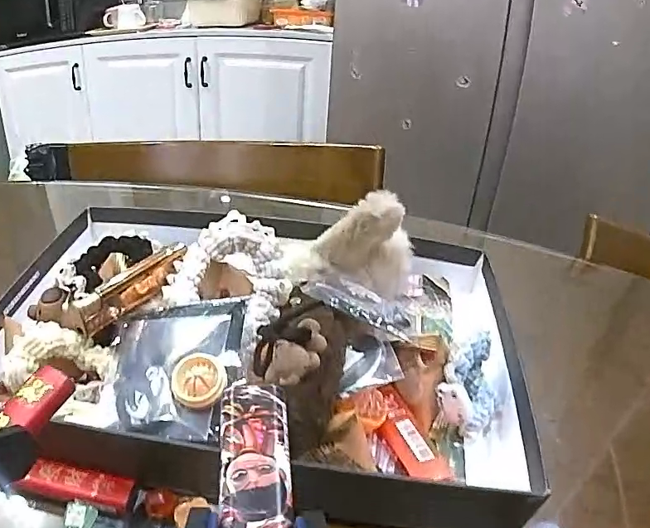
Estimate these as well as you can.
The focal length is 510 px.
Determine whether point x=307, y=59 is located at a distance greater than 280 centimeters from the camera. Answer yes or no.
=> No.
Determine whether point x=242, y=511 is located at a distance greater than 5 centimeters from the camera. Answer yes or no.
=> Yes.
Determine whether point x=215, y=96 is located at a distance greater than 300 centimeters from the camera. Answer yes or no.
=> No.
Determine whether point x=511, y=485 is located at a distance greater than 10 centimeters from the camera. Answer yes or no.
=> Yes.
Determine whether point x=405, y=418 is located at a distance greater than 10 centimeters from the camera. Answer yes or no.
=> Yes.
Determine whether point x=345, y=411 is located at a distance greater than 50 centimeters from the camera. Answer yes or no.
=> No.
